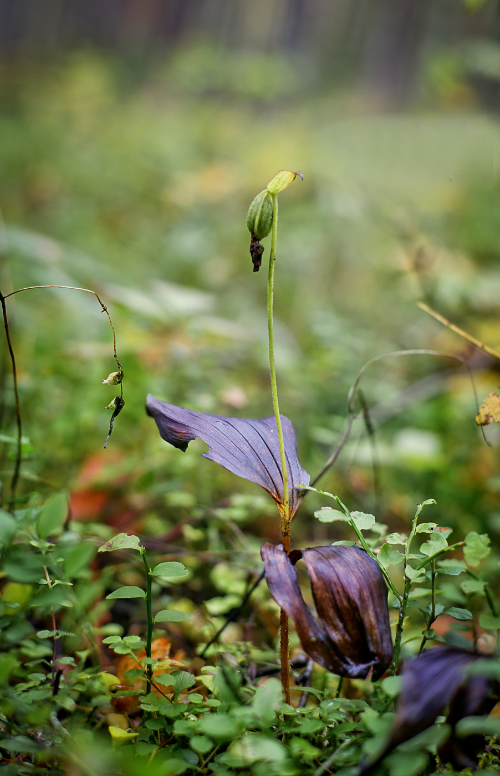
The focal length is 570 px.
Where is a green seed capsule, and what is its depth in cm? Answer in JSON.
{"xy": [260, 215], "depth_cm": 27.0}
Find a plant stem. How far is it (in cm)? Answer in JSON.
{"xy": [282, 446], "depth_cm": 28.5}
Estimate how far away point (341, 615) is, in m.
0.256
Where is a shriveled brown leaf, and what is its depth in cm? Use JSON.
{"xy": [336, 606], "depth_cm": 25.6}
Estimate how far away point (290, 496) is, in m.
0.299
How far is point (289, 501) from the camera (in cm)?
29.7
